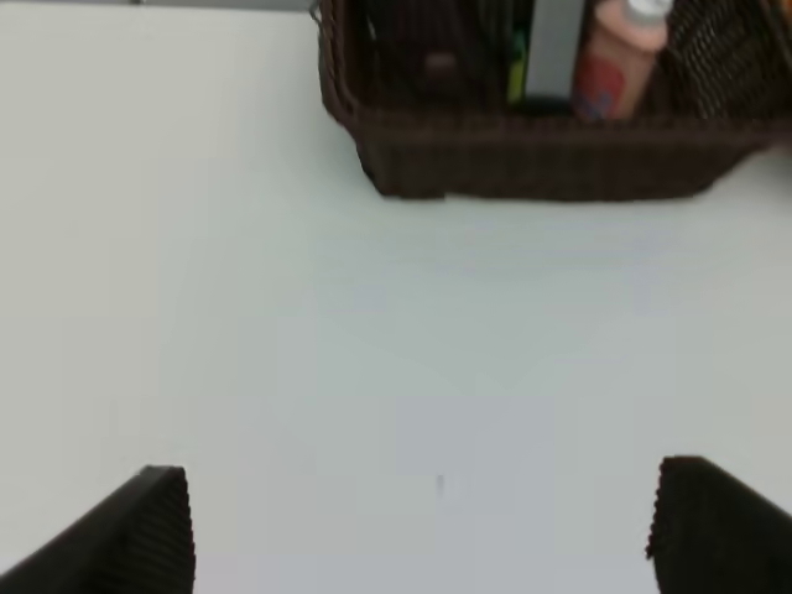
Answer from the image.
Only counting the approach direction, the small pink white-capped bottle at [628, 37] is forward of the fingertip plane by 0.38m.
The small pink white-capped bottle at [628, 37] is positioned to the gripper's right.
